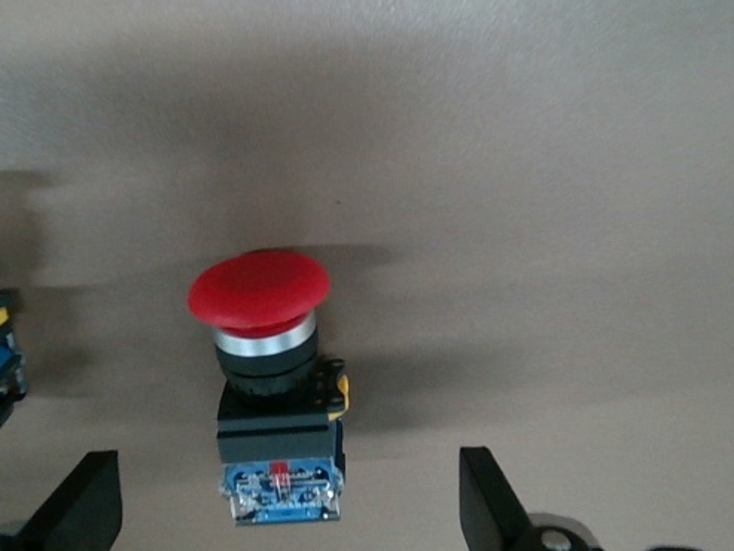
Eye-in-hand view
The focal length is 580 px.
The displacement from the fingertips to the red button at <270, 389> in the end-effector frame is 0.6 cm left, 2.0 cm up and 0.1 cm forward.
